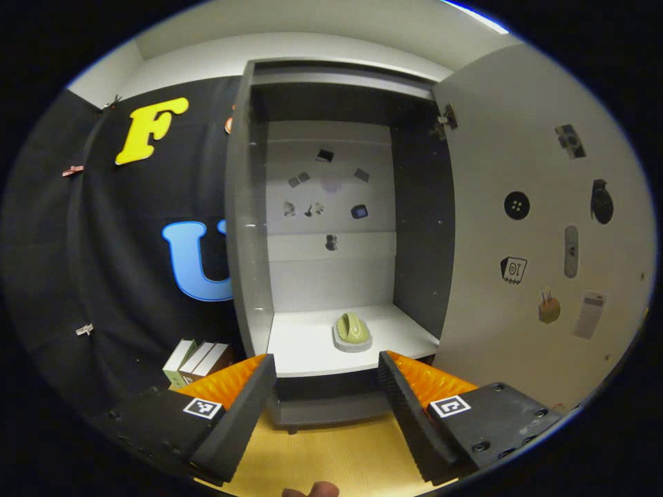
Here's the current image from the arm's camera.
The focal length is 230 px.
Find the distance between the cabinet at (243, 228) and the camera. Give it in centimeters.
=> Its depth is about 30.4 centimeters.
What's the depth to pixel (311, 290)? Give it in centimeters.
=> 61.0 centimeters, roughly.
So how far away from us is pixel (175, 172) in this picture? Give it in centimeters.
=> I'd estimate 55.7 centimeters.
Along the viewing direction, how far away is pixel (186, 169)? Give it in centimeters.
=> Maybe 57.0 centimeters.
